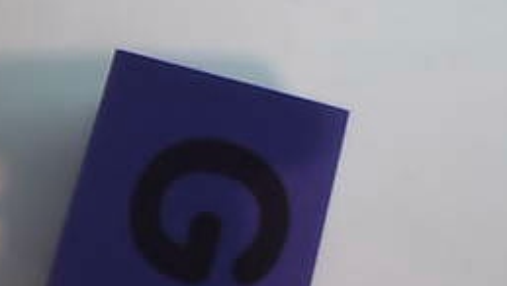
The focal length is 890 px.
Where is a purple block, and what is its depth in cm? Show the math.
Pixel: (198, 206)
Edges: (81, 170), (322, 230)
Apparent span = √((322 − 81)² + (230 − 170)²) = 248 px
Actual span ≈ 5.0 cm
Depth = focal length × actual span / apparent span = 890 × 5.0 / 248 = 17.9 cm
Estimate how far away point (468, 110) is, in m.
0.243
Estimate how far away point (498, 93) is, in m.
0.246
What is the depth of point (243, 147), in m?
0.182
